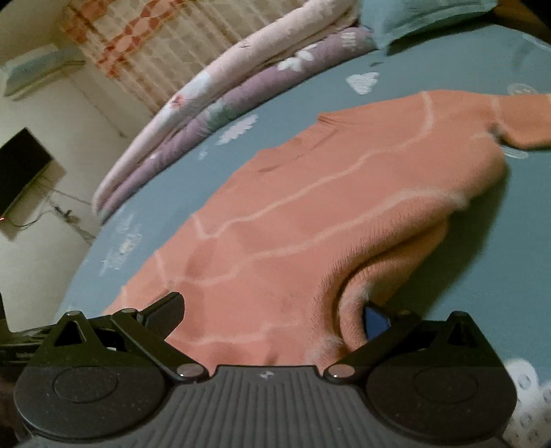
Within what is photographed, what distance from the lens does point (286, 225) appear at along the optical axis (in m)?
0.294

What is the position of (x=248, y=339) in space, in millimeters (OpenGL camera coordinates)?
(-19, -95, -224)

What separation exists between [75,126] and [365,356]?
289.1 centimetres

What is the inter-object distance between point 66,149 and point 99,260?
5.770ft

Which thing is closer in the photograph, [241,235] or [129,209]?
[241,235]

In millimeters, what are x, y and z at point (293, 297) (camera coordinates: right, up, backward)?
(22, -54, -224)

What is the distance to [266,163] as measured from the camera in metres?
0.420

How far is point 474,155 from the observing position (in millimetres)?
172

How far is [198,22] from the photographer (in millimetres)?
1658

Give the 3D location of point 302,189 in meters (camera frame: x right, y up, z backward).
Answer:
(0.043, 0.060, -0.320)

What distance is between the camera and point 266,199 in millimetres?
356

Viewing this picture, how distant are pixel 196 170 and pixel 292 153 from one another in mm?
388

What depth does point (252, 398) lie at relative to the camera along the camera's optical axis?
48mm

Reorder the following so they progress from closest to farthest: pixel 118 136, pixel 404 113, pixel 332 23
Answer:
1. pixel 404 113
2. pixel 332 23
3. pixel 118 136

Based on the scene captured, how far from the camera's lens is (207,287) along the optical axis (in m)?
0.313

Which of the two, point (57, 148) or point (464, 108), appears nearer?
point (464, 108)

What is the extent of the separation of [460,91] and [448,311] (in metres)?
0.310

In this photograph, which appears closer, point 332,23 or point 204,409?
point 204,409

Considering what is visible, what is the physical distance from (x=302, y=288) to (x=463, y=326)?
0.161m

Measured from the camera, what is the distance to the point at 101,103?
2.181m

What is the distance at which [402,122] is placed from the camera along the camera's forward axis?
0.916ft

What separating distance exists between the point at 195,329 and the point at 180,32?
2606 millimetres

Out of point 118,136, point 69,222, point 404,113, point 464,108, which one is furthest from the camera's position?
point 118,136
